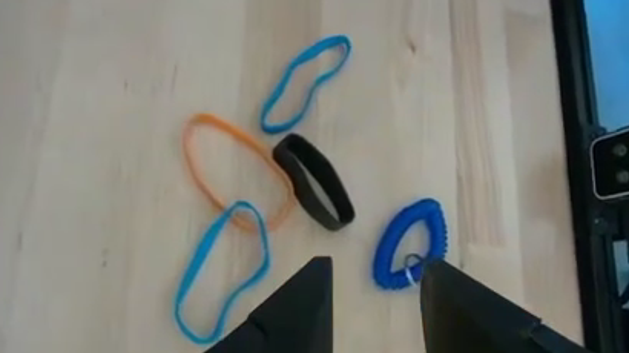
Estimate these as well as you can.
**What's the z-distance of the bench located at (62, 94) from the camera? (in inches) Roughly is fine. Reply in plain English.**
Maybe 10 inches.

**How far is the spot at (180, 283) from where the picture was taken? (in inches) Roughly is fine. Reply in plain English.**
The depth is 10 inches.

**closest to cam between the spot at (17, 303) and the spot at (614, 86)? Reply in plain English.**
Looks like the spot at (17, 303).

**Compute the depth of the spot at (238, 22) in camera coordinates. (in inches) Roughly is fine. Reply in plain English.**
Close to 12 inches.

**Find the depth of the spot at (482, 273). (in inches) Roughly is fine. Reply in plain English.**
12 inches.

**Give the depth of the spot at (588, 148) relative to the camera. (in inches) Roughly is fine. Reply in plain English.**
Roughly 13 inches from the viewpoint.

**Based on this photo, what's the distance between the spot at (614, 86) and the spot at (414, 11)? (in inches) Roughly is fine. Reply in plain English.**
Somewhere around 59 inches.

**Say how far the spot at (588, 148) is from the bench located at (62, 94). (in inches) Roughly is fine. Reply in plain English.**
13 inches

